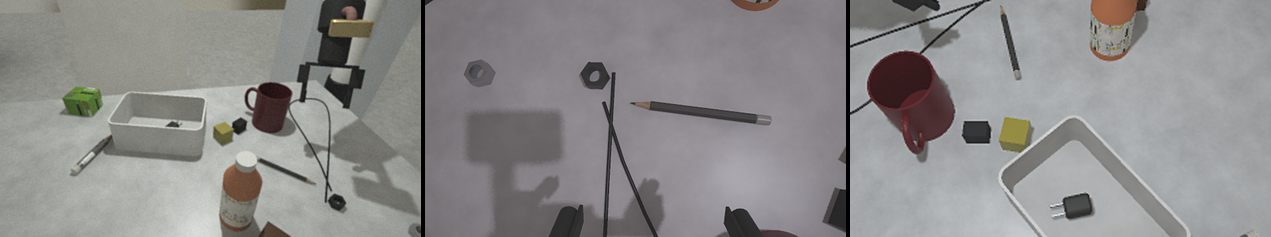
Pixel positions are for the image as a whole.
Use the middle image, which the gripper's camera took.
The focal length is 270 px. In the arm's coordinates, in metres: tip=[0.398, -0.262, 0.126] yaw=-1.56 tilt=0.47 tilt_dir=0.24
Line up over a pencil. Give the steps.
Pencil: pixel (706, 112)
Spot straight below the gripper: (661, 190)
Gap right in the picture ≈ 0.045 m
Gap up in the picture ≈ 0.076 m
Picture right, in the arm's axes = (cos(yaw), sin(yaw)) = (cos(-1.56), sin(-1.56)) = (0.011, -1.000)
Picture up, in the arm's axes = (-sin(yaw), cos(yaw)) = (1.000, 0.011)
Move = gap right × picture right + gap up × picture up = 0.045 × (0.011, -1.000) + 0.076 × (1.000, 0.011) = (0.076, -0.044) m
New position = tip + move = (0.398, -0.262) + (0.076, -0.044) = (0.474, -0.306) m
Distance to move = √(0.076² + (-0.044)²) = 0.088 m
Already lined up (within 0.02 m)? 0.088 ≥ 0.02, so no
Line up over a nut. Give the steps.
Nut: pixel (592, 69)
Spot straight below the gripper: (661, 190)
Gap right in the picture ≈ -0.073 m
Gap up in the picture ≈ 0.126 m
Picture right, in the arm's axes = (cos(yaw), sin(yaw)) = (cos(-1.56), sin(-1.56)) = (0.011, -1.000)
Picture up, in the arm's axes = (-sin(yaw), cos(yaw)) = (1.000, 0.011)
Move = gap right × picture right + gap up × picture up = -0.073 × (0.011, -1.000) + 0.126 × (1.000, 0.011) = (0.125, 0.074) m
New position = tip + move = (0.398, -0.262) + (0.125, 0.074) = (0.523, -0.188) m
Distance to move = √(0.125² + 0.074²) = 0.145 m
Already lined up (within 0.02 m)? 0.145 ≥ 0.02, so no
